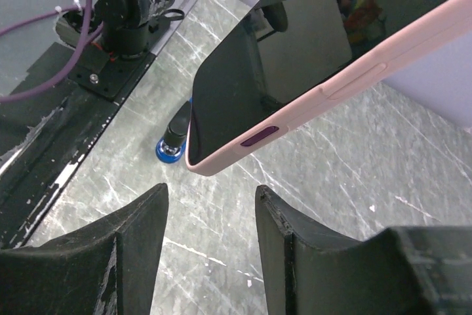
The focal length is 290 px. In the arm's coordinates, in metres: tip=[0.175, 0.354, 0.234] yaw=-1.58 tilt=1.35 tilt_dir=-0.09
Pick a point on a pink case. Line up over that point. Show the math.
Pink case: pixel (459, 16)
Where the gripper would land: (211, 191)
Offset right in the picture ~ 0.023 m
Offset up in the picture ~ 0.006 m
Picture right, in the arm's axes = (cos(yaw), sin(yaw)) = (cos(-1.58), sin(-1.58)) = (-0.009, -1.000)
Picture up, in the arm's axes = (-sin(yaw), cos(yaw)) = (1.000, -0.009)
Move = offset right * picture right + offset up * picture up = 0.023 * (-0.009, -1.000) + 0.006 * (1.000, -0.009) = (0.006, -0.023) m
Target = tip + move = (0.175, 0.354) + (0.006, -0.023) = (0.181, 0.331) m
Distance to move = sqrt(0.006**2 + (-0.023)**2) = 0.024 m
Lined up already (within 0.02 m)? 0.024 >= 0.02, so no
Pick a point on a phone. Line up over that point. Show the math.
Phone: pixel (307, 52)
Where the gripper would land: (211, 191)
Offset right in the picture ~ 0.008 m
Offset up in the picture ~ 0.023 m
Picture right, in the arm's axes = (cos(yaw), sin(yaw)) = (cos(-1.58), sin(-1.58)) = (-0.009, -1.000)
Picture up, in the arm's axes = (-sin(yaw), cos(yaw)) = (1.000, -0.009)
Move = offset right * picture right + offset up * picture up = 0.008 * (-0.009, -1.000) + 0.023 * (1.000, -0.009) = (0.023, -0.008) m
Target = tip + move = (0.175, 0.354) + (0.023, -0.008) = (0.198, 0.346) m
Distance to move = sqrt(0.023**2 + (-0.008)**2) = 0.024 m
Lined up already (within 0.02 m)? 0.024 >= 0.02, so no
